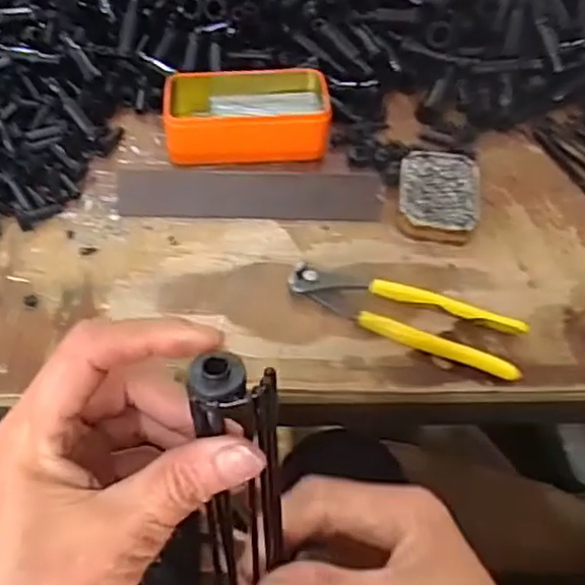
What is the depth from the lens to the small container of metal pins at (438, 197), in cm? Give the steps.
Edges: (438, 152), (439, 242)
Actual size across the line of sight ≈ 7.5 cm
Size in the image = √((439 − 438)² + (242 − 152)²) = 90 px
Focal length ≈ 670 px
Distance = focal length × actual size / size in the image = 670 × 7.5 / 90 = 55.8 cm
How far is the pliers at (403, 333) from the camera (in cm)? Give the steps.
Edges: (290, 291), (516, 367)
Actual size across the line of sight ≈ 17.4 cm
Size in the image = √((516 − 290)² + (367 − 291)²) = 238 px
Distance = focal length × actual size / size in the image = 670 × 17.4 / 238 = 49.0 cm
